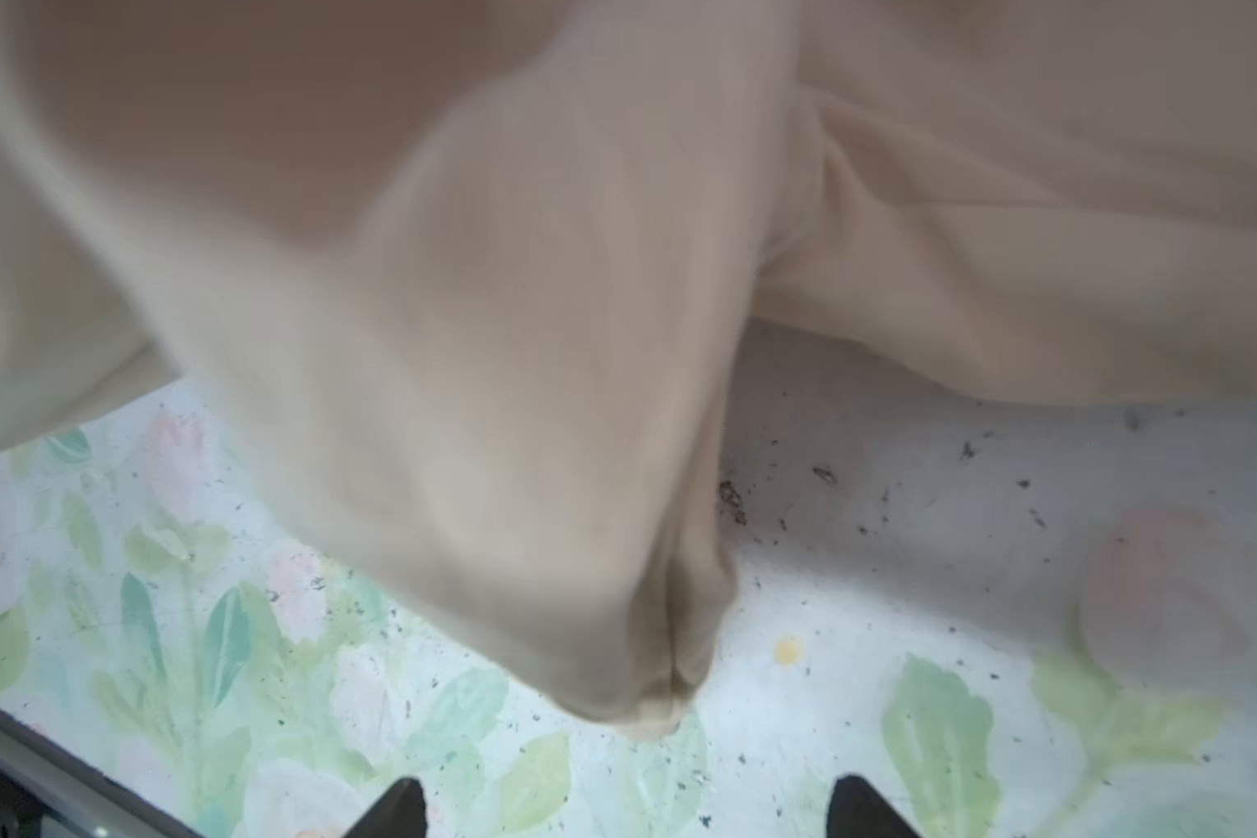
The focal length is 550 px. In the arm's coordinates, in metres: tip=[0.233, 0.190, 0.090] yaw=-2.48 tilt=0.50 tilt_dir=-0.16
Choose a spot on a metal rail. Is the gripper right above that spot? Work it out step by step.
Metal rail: pixel (71, 808)
Going straight down, the gripper lands at: (709, 645)
Offset right in the picture ≈ -0.336 m
Offset up in the picture ≈ -0.125 m
Picture right, in the arm's axes = (cos(yaw), sin(yaw)) = (cos(-2.48), sin(-2.48)) = (-0.789, -0.614)
Picture up, in the arm's axes = (-sin(yaw), cos(yaw)) = (0.614, -0.789)
Move = offset right × picture right + offset up × picture up = -0.336 × (-0.789, -0.614) + (-0.125) × (0.614, -0.789) = (0.188, 0.305) m
New position = tip + move = (0.233, 0.190) + (0.188, 0.305) = (0.421, 0.495) m
Length of the move = √(0.188² + 0.305²) = 0.358 m
Lined up (within 0.02 m)? 0.358 ≥ 0.02, so no
